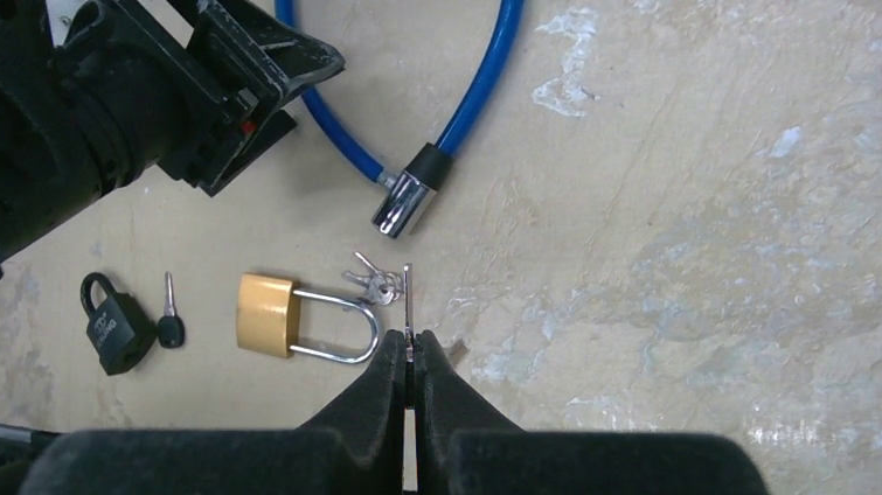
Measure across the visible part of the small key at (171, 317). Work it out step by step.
Real size: about 6.1 cm
Endpoints: (171, 274), (171, 348)
Size in pixels = 348 - 274 = 74 px
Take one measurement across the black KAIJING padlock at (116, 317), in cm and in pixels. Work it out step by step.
Real size: about 5.2 cm
Endpoints: (87, 332), (141, 306)
Size in pixels = sqrt((141 - 87)^2 + (332 - 306)^2) = 60 px
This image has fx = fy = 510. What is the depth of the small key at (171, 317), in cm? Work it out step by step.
Depth = focal length * real size / size in pixels = 510 * 6.1 / 74 = 42.0 cm
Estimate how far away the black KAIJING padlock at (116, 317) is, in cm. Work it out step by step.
Depth = focal length * real size / size in pixels = 510 * 5.2 / 60 = 44.2 cm
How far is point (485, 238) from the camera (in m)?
0.310
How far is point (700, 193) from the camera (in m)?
0.261
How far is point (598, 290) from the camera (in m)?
0.286
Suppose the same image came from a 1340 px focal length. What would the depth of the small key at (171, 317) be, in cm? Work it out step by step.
Depth = focal length * real size / size in pixels = 1340 * 6.1 / 74 = 110.5 cm
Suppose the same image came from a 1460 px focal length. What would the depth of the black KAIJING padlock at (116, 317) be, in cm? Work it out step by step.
Depth = focal length * real size / size in pixels = 1460 * 5.2 / 60 = 126.5 cm
